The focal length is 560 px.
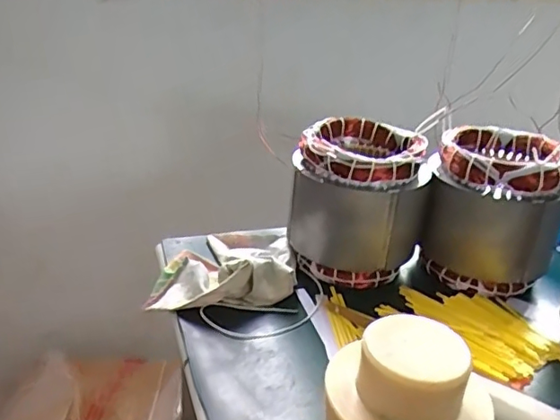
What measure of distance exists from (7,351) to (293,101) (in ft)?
2.73

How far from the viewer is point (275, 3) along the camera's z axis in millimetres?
1099

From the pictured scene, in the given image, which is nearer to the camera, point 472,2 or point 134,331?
point 134,331

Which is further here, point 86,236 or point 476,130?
point 86,236

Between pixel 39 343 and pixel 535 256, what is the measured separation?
0.96m

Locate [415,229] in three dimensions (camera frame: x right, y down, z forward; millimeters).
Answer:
(154, 22, 646)

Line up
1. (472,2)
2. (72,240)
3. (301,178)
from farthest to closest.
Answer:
(472,2) → (72,240) → (301,178)

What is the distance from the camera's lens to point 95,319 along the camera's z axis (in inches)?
45.09

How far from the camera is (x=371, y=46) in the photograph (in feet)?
4.23

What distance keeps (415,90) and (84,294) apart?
0.91 m

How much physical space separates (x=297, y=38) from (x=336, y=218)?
0.68 m

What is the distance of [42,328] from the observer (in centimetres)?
112.0

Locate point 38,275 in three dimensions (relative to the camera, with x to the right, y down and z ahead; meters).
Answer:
(-0.498, 0.134, 1.119)

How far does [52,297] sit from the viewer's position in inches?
44.17

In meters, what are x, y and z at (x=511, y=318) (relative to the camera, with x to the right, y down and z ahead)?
(0.251, 0.117, 0.619)

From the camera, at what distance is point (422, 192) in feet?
2.06

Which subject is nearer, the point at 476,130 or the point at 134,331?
the point at 476,130

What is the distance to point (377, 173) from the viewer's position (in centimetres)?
59.6

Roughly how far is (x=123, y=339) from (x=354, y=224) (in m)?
0.73

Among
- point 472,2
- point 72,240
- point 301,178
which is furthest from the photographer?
point 472,2

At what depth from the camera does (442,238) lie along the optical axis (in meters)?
0.65

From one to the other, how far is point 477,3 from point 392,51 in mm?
218

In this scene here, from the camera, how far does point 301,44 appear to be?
1.21 meters
